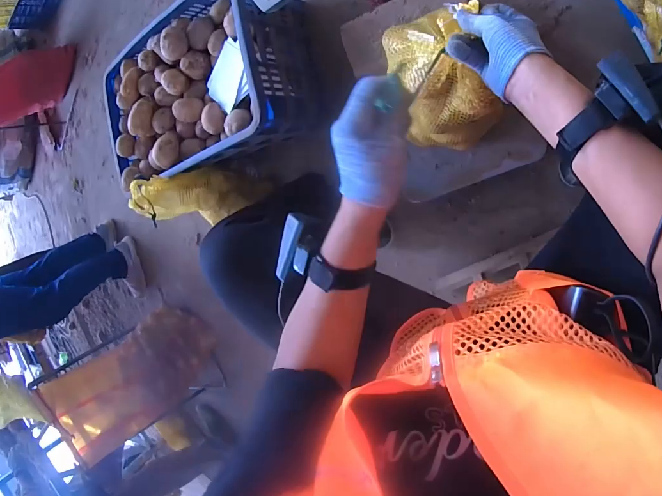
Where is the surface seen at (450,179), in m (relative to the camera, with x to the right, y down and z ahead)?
(0.219, -0.128, 0.698)

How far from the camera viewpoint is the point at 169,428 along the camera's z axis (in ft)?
5.193

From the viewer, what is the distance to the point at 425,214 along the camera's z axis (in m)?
0.845

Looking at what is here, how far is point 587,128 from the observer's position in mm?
254

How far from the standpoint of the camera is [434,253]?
867mm

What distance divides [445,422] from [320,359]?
6.39 inches

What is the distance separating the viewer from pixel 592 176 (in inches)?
10.69

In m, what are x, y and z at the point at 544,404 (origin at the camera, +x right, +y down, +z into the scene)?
(0.118, 0.093, 0.189)

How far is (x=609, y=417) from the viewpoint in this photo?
15.4cm

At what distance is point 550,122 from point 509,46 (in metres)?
0.078

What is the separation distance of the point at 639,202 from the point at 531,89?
0.444 feet

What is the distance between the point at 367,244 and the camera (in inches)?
15.19

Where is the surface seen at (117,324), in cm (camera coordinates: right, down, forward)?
(-107.3, 37.8, 171.4)

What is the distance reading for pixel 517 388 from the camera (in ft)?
0.687

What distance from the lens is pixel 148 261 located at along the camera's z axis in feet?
4.679
